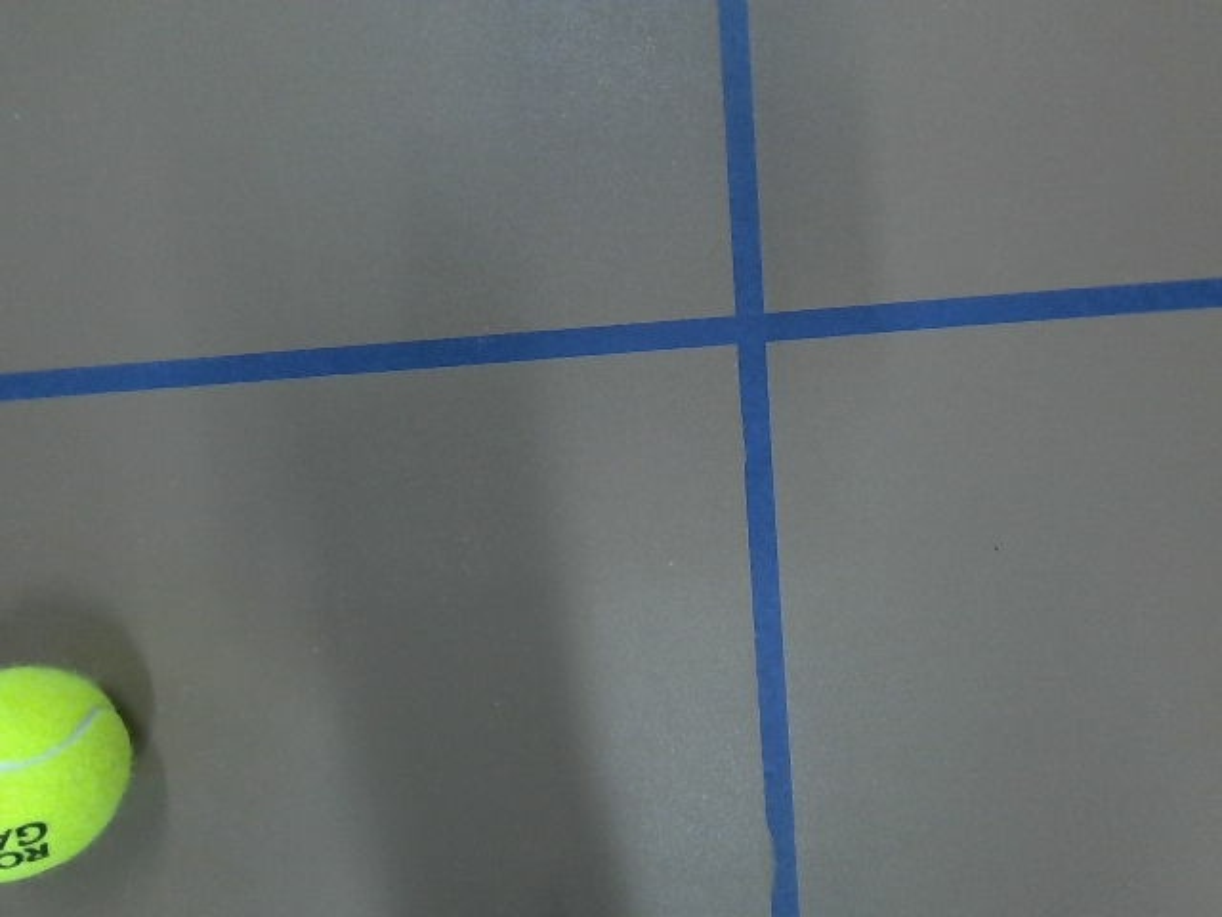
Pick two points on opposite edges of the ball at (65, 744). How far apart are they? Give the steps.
True size ≈ 6.2 cm
Endpoints: (65, 671), (65, 860)
Size in the image = 860 − 671 = 189 px
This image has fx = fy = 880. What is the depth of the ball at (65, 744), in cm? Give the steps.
Depth = focal length × true size / size in the image = 880 × 6.2 / 189 = 28.9 cm
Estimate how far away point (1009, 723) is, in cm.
32.1
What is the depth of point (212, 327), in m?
0.32
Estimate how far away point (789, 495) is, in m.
0.32
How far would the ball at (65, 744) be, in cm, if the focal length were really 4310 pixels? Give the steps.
Depth = focal length × true size / size in the image = 4310 × 6.2 / 189 = 141.4 cm
